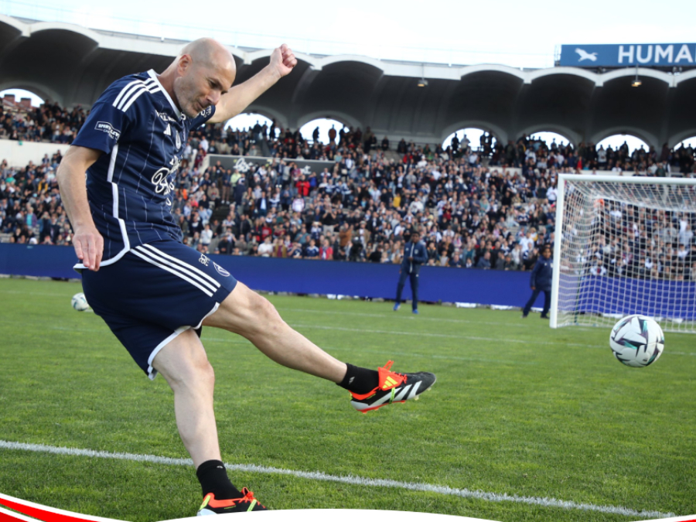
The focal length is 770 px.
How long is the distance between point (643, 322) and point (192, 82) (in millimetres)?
4744

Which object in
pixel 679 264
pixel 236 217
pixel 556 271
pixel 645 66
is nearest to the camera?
pixel 556 271

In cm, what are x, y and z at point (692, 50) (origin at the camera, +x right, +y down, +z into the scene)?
(1360, -831, 3028)

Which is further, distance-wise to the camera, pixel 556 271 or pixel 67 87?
pixel 67 87

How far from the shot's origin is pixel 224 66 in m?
3.08

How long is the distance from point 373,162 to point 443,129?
7.17m

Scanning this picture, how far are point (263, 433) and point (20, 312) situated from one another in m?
8.37

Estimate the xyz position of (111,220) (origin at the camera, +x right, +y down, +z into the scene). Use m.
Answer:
(-0.92, -0.16, 2.98)

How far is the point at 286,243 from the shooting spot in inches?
880

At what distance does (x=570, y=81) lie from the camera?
102 ft

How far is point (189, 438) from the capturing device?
2885 millimetres

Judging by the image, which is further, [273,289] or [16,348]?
[273,289]

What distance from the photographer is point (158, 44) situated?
99.4ft

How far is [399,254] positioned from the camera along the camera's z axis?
68.9ft

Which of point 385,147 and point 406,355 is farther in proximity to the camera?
point 385,147

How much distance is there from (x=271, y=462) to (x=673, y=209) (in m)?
14.3

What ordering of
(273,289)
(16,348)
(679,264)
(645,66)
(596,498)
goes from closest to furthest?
(596,498), (16,348), (679,264), (273,289), (645,66)

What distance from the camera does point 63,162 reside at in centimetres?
271

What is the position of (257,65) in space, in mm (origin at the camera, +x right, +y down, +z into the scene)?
(-3641, -7841, 30734)

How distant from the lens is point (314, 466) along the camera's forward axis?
361cm

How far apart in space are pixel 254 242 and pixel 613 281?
35.4 ft

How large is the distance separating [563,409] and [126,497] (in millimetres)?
3295

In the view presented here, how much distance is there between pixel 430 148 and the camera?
107 ft
